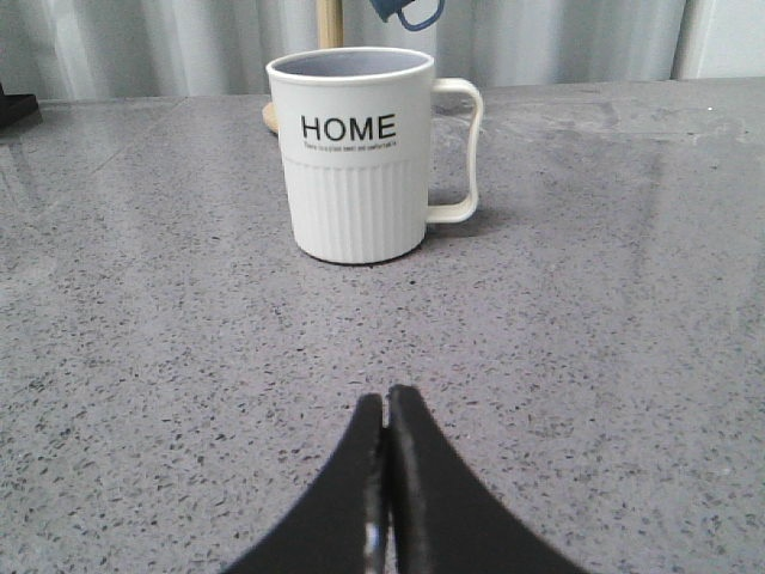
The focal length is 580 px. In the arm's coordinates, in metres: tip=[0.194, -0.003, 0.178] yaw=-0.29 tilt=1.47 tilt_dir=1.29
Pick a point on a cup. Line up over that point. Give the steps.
Cup: pixel (360, 157)
Spot straight below the gripper: below the image
Gap right in the image: about -0.011 m
Gap up in the image: about 0.181 m
Image right, in the arm's axes = (cos(yaw), sin(yaw)) = (cos(-0.29), sin(-0.29)) = (0.958, -0.286)
Image up, in the arm's axes = (-sin(yaw), cos(yaw)) = (0.286, 0.958)
Move = gap right * image right + gap up * image up = -0.011 * (0.958, -0.286) + 0.181 * (0.286, 0.958) = (0.041, 0.177) m
Target = tip + move = (0.194, -0.003) + (0.041, 0.177) = (0.235, 0.174) m
Distance to move = sqrt(0.041^2 + 0.177^2) = 0.182 m
Lined up to begin with (within 0.02 m)? 0.182 >= 0.02, so no
